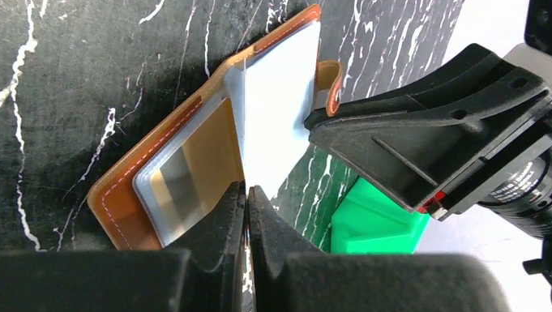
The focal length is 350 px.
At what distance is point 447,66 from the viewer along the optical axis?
0.753 ft

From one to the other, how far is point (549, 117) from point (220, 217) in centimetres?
18.9

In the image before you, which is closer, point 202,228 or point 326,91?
point 202,228

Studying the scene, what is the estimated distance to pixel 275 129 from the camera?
18.5 centimetres

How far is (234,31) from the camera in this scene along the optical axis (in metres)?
0.15

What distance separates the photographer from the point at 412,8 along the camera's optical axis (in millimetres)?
368

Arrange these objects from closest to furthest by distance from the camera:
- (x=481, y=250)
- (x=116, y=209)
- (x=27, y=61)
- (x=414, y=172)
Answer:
1. (x=27, y=61)
2. (x=116, y=209)
3. (x=414, y=172)
4. (x=481, y=250)

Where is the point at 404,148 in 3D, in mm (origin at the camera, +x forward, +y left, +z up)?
(214, -76, 4)

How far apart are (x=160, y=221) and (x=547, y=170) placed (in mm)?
234

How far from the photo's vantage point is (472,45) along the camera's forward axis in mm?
231

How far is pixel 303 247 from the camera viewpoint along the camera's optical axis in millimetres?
83

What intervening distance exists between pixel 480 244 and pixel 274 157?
0.61 m

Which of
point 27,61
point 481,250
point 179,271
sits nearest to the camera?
point 179,271

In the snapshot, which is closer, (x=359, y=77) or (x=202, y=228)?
(x=202, y=228)

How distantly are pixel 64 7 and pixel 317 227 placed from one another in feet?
1.00

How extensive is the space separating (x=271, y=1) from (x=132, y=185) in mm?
111

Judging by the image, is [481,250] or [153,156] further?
[481,250]

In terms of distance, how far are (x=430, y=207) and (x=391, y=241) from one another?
0.439 feet

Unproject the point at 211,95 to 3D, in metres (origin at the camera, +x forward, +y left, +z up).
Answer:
(0.140, 0.026, 0.024)

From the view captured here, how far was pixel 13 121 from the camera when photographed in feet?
0.30

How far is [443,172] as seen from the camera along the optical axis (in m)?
0.21

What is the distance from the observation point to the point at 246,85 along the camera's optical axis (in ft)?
0.49

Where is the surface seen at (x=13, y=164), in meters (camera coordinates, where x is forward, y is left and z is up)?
(0.095, 0.075, -0.003)
